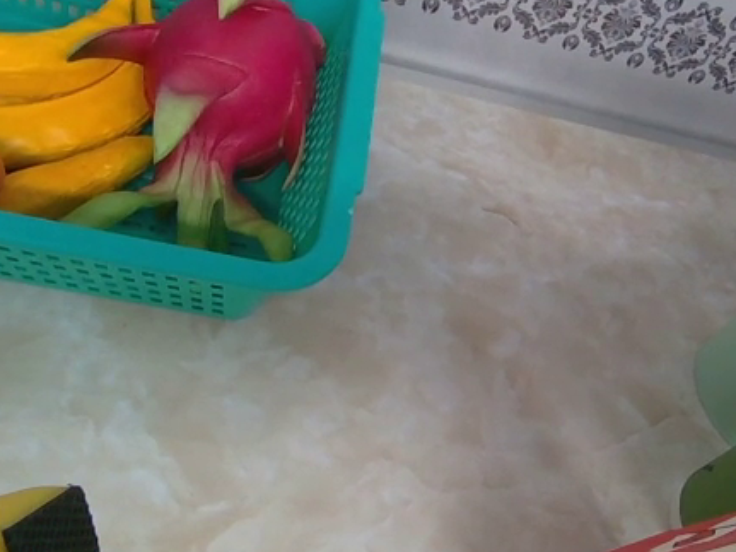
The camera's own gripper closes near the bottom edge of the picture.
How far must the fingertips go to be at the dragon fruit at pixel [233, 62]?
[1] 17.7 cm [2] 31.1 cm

2

